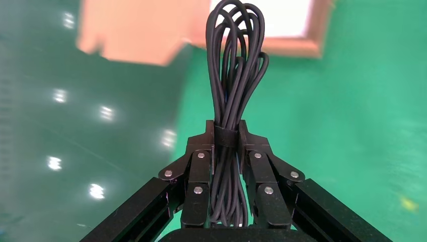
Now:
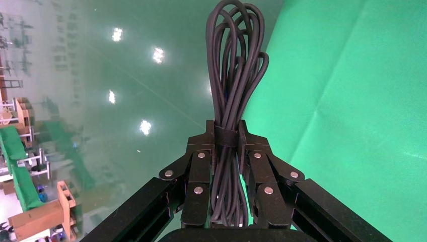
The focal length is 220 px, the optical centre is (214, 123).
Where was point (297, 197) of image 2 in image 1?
on the gripper
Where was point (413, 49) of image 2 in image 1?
[314, 131]
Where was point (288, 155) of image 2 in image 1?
hidden
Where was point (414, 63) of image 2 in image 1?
[317, 142]
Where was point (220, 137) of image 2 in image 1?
on the gripper
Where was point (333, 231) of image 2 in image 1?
on the gripper
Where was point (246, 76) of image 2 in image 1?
on the gripper
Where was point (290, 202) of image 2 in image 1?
on the gripper
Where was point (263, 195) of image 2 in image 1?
on the gripper
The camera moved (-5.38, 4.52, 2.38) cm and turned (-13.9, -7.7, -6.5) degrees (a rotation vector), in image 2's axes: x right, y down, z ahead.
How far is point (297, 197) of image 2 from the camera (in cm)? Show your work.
Same point in image 1: it moves with the camera, so can't triangulate
Depth ≈ 10.1 cm
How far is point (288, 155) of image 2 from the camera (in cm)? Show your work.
Same point in image 1: hidden, so can't triangulate
Depth ≈ 38.0 cm
